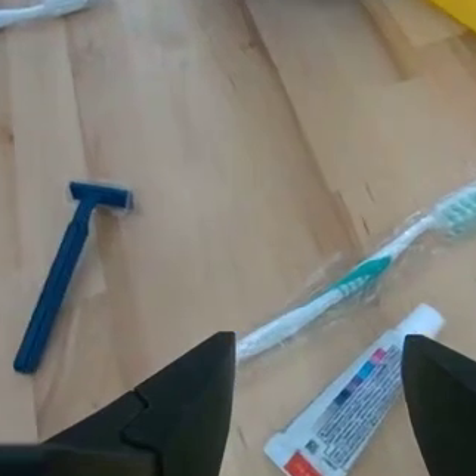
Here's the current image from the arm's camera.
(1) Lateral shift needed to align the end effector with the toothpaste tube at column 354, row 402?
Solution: 2.1 cm to the right
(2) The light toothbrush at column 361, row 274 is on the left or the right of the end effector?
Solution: right
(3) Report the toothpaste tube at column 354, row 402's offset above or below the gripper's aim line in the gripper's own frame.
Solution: 7.5 cm down
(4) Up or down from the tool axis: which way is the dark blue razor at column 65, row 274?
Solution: down
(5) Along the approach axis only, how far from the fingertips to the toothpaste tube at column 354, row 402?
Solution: 8.3 cm
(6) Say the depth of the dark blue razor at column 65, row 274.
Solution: 26.3 cm
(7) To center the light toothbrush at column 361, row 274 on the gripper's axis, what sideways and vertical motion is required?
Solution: 2.9 cm to the right; 3.4 cm down
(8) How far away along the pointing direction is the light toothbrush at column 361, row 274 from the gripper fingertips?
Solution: 13.5 cm
